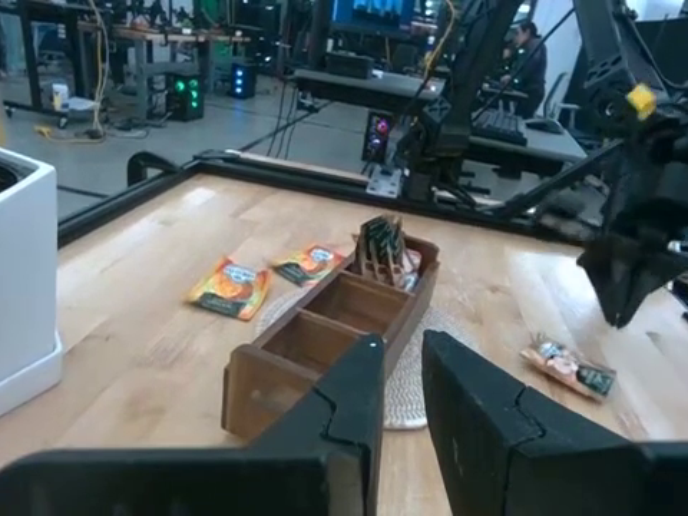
estimated 3D distance, point (248, 109) to point (125, 40) - 1.45 m
estimated 3D distance, point (639, 73) to point (22, 330) - 0.56 m
estimated 3D distance, point (531, 307) to point (144, 68) - 3.74 m
